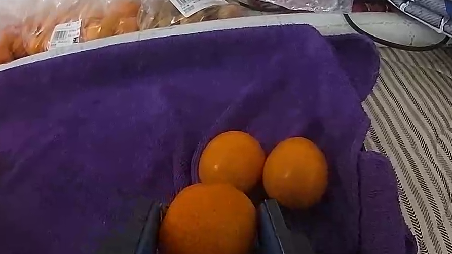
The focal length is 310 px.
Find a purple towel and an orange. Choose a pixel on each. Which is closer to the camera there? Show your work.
Purple towel: pixel (88, 132), depth ≈ 21.7 cm
Orange: pixel (294, 176), depth ≈ 13.4 cm
Comparison: 13.4 < 21.7
Answer: orange
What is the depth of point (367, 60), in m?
0.21
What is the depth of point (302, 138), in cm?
14.6
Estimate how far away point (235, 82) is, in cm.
22.3
